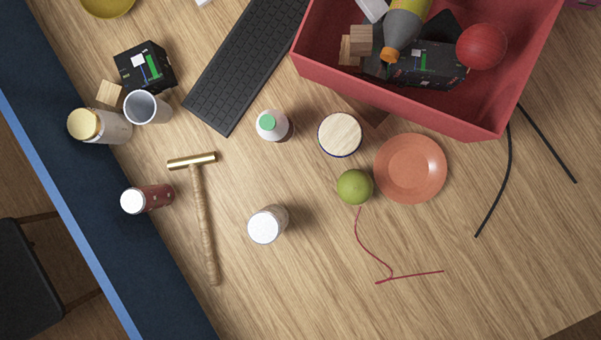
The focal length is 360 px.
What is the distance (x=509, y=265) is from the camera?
0.760 m

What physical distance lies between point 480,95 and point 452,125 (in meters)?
0.172

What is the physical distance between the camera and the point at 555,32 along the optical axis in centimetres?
73.8

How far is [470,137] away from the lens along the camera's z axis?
68.4cm

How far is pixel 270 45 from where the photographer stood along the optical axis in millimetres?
786

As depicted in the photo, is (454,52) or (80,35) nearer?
(454,52)

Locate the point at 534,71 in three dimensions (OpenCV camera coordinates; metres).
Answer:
(0.480, -0.203, 0.744)

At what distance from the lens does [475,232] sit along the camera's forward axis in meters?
0.766

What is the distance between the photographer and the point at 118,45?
2.764 feet

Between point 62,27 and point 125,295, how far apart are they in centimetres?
64.8

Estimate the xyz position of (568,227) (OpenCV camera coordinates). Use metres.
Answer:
(0.549, 0.117, 0.745)

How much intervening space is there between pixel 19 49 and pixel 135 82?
23.8cm

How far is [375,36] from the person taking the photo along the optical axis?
73.2 cm

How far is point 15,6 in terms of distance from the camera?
817 mm

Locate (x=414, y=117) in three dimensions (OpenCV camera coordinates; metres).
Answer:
(0.226, -0.104, 0.722)

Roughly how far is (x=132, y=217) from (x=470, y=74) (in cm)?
77.8

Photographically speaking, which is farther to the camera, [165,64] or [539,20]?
[165,64]

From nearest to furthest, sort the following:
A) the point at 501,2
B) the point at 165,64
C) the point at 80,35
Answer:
1. the point at 501,2
2. the point at 165,64
3. the point at 80,35

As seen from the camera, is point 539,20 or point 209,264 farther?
point 209,264

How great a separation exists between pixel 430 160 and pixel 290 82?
0.344 m

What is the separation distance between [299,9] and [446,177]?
0.476m

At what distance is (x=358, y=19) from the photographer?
777mm

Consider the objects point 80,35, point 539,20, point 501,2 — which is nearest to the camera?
point 539,20
